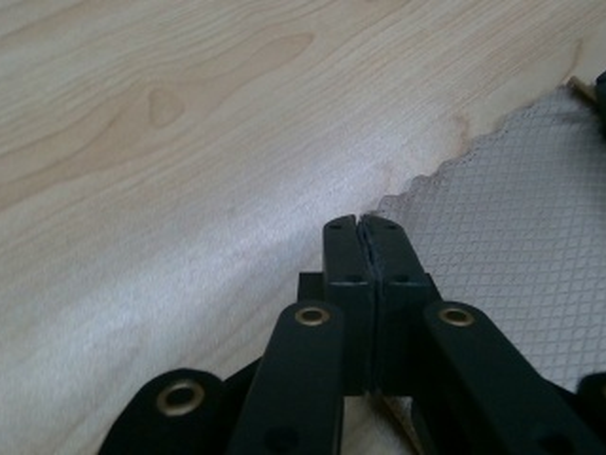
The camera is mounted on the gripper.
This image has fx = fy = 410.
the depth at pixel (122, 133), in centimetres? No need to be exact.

It's about 13 cm away.

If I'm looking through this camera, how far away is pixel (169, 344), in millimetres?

About 106 mm from the camera.

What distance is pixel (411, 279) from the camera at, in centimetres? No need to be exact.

It's roughly 8 cm from the lens.

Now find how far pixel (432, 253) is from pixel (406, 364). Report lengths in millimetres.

~34 mm

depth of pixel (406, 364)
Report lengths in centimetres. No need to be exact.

It's 8 cm away.

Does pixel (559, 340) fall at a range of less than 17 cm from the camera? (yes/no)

yes

